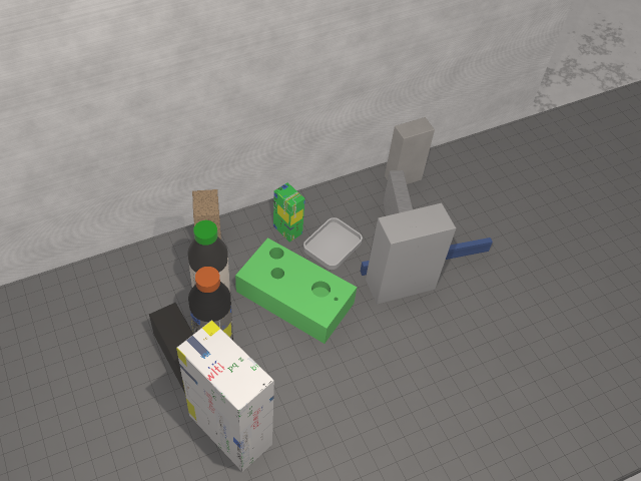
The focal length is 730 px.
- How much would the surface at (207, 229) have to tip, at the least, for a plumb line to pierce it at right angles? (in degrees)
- around 0°
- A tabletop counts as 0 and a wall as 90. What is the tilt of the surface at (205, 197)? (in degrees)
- around 0°
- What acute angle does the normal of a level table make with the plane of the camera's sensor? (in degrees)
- around 53°
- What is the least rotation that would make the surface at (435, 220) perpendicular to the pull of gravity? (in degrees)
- around 0°
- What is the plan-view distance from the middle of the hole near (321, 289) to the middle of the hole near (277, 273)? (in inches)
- around 2.6 in
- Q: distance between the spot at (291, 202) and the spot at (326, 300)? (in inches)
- around 5.9 in
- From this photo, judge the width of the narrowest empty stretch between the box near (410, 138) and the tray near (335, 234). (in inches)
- around 4.5 in
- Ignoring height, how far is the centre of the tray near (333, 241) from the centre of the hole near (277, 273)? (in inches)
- around 4.6 in
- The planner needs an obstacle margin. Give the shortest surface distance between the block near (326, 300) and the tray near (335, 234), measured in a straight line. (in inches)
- around 1.2 in
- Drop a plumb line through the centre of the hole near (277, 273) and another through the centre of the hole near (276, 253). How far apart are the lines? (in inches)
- around 1.4 in
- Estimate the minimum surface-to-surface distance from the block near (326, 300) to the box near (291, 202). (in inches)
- around 1.5 in
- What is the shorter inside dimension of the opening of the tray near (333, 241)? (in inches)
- around 2.3 in
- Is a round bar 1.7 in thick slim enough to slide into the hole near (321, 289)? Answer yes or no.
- no
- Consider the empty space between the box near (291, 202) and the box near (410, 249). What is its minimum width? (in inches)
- around 4.8 in
